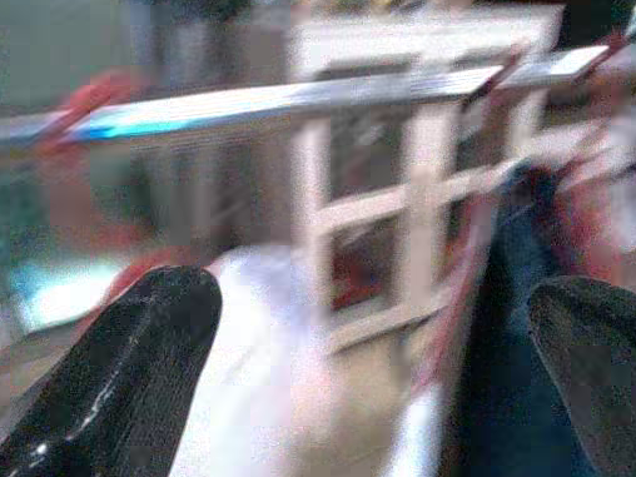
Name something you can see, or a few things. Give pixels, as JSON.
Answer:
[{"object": "rail", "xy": [281, 100]}]

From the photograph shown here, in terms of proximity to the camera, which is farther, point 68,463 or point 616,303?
point 616,303

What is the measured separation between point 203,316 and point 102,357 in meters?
0.03

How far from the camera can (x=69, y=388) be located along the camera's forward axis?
0.06 metres

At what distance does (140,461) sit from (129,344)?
0.051 feet

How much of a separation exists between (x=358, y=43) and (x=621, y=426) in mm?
908

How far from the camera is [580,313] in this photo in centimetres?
8.3

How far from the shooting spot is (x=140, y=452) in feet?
0.23

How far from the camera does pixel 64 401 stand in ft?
0.20

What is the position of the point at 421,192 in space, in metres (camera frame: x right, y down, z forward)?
(0.229, -0.103, 1.128)

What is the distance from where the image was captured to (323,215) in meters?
1.05

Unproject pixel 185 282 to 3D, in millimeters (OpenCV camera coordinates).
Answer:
(-23, 8, 90)

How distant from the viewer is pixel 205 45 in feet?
3.30

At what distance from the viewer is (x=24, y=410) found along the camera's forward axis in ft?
0.20

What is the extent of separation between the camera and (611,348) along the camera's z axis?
0.07 metres

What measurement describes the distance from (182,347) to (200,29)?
1.02m
